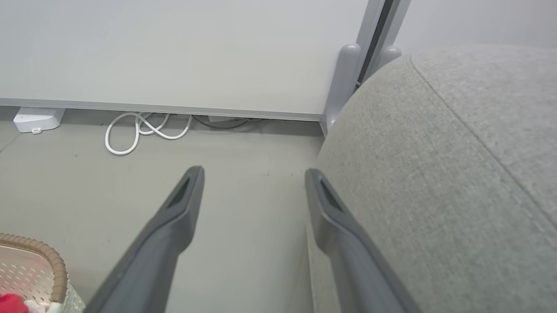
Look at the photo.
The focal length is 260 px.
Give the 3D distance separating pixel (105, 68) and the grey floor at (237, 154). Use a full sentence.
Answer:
Going straight from pixel (105, 68) to the grey floor at (237, 154) covers 33 cm.
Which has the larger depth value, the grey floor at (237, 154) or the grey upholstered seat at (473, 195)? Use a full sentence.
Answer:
Between the grey floor at (237, 154) and the grey upholstered seat at (473, 195), the greater distance from the camera belongs to the grey floor.
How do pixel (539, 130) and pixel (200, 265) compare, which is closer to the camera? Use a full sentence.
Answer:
From the camera's viewpoint, the closer of pixel (539, 130) and pixel (200, 265) is pixel (539, 130).
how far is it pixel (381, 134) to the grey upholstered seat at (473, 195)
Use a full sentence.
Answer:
A straight line from pixel (381, 134) to the grey upholstered seat at (473, 195) would be 8 cm long.
